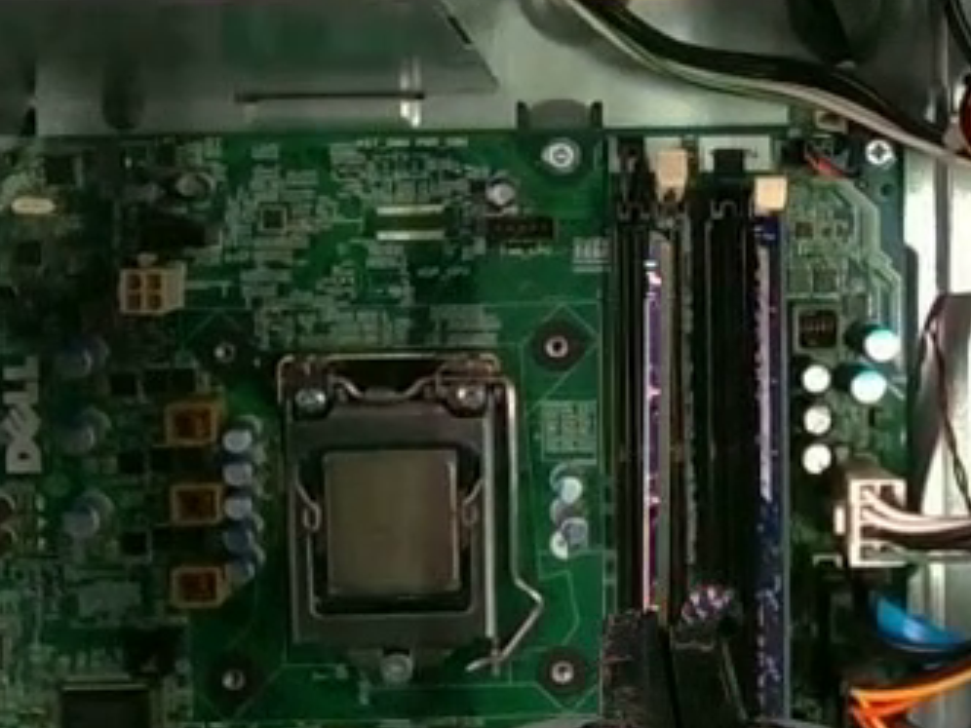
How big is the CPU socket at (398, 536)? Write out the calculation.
Actual size ≈ 6.6 cm
Edges: (395, 356), (401, 649)
Apparent size = √((401 − 395)² + (649 − 356)²) = 293 px
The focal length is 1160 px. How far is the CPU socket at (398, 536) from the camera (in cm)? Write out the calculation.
Depth = focal length × actual size / apparent size = 1160 × 6.6 / 293 = 26.1 cm
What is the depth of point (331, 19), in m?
0.14
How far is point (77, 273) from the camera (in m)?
0.26
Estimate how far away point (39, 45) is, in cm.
16.8
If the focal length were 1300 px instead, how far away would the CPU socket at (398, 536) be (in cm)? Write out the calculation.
Depth = focal length × actual size / apparent size = 1300 × 6.6 / 293 = 29.3 cm
